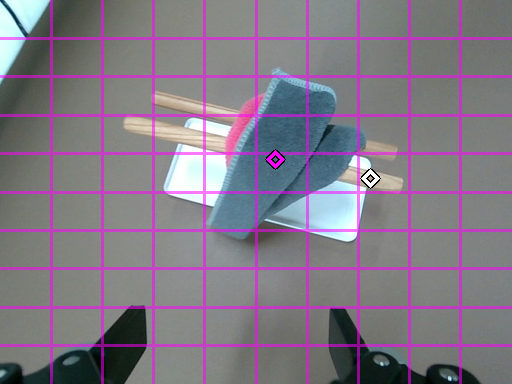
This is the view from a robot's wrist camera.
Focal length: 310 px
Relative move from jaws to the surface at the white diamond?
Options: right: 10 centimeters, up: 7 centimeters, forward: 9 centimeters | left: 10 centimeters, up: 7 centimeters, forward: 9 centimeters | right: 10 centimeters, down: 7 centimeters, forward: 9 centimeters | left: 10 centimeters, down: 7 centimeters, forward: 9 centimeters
right: 10 centimeters, up: 7 centimeters, forward: 9 centimeters
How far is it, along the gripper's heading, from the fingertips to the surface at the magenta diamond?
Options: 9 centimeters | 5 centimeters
9 centimeters
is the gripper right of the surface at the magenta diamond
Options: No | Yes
No
